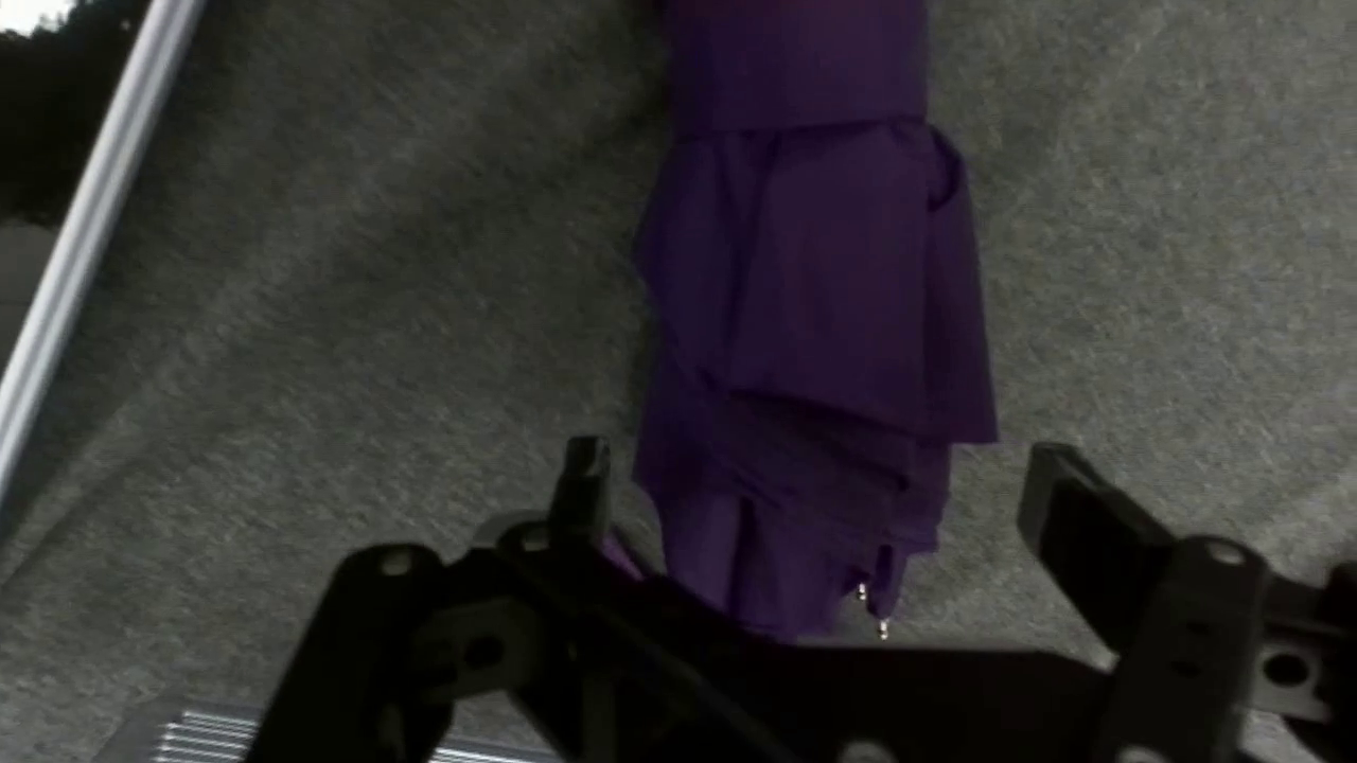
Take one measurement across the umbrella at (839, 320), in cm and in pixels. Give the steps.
True span ≈ 6.2 cm
Opposite edges: (658, 320), (983, 320)
Span in the image = 983 − 658 = 325 px
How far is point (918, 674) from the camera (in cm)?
9.1
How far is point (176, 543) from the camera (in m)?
0.174
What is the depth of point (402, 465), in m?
0.180
